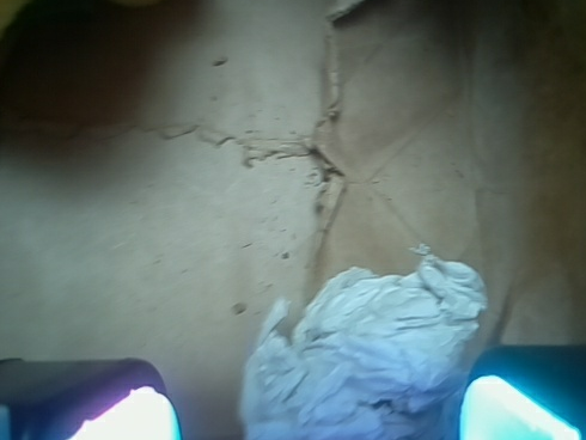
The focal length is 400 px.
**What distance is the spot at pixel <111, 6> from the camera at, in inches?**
5.3in

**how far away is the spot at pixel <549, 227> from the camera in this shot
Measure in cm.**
11.5cm

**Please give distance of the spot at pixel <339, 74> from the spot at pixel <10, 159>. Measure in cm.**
10.4cm

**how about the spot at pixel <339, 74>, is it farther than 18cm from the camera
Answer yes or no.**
No

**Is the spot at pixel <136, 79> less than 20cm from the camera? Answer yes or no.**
Yes

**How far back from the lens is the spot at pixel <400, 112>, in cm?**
13.1cm

